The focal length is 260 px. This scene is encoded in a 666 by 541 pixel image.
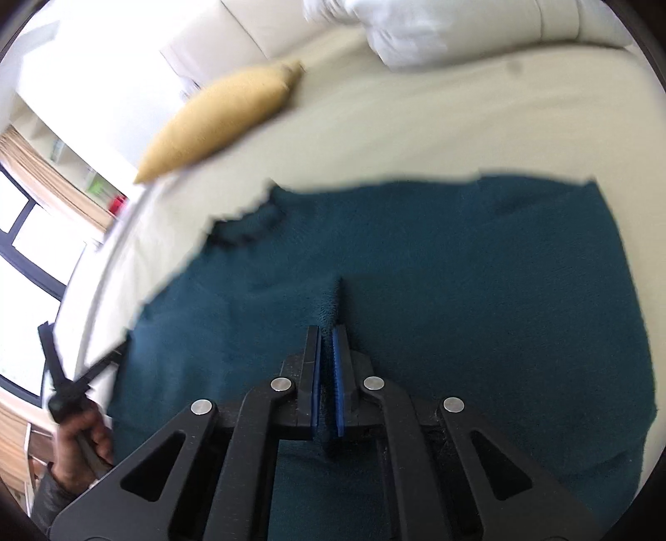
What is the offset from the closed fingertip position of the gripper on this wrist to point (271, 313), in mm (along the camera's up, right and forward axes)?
(9, -34, 24)

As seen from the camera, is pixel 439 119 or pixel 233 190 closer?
pixel 439 119

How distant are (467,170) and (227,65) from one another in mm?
1571

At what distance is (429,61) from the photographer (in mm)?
206

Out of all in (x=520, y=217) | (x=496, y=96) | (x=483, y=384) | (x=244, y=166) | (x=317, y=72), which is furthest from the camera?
(x=317, y=72)

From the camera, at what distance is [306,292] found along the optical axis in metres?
0.146

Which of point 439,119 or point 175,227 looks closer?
point 439,119

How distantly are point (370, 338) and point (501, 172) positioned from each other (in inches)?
4.79

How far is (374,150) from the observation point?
0.607ft

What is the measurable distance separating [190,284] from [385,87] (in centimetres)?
30.5

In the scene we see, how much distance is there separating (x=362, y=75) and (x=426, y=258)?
0.354 metres

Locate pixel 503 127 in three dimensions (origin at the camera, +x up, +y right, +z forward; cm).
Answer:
(10.0, 12.7, 13.1)

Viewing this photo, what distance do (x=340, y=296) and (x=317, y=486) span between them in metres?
0.098

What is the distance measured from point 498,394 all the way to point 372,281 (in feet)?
0.266

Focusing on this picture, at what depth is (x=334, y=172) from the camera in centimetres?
19.4

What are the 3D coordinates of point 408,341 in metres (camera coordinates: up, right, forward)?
(-0.032, 0.036, 0.104)

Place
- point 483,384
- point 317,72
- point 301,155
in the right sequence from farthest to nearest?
point 317,72 → point 301,155 → point 483,384

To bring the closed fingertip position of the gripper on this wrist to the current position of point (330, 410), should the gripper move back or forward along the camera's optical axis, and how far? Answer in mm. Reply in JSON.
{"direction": "back", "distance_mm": 28}

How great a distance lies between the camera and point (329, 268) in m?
0.148

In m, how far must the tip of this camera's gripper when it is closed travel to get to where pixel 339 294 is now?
0.024

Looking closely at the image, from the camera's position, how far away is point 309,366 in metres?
0.087

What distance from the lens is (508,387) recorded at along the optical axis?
0.236 feet

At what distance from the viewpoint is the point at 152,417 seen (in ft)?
0.520

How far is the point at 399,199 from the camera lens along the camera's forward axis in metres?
0.148

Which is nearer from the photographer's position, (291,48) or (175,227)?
(175,227)

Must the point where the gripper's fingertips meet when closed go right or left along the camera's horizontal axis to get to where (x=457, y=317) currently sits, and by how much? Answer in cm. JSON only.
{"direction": "right", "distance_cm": 5.5}

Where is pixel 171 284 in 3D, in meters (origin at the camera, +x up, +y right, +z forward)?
(-0.019, -0.171, 0.248)
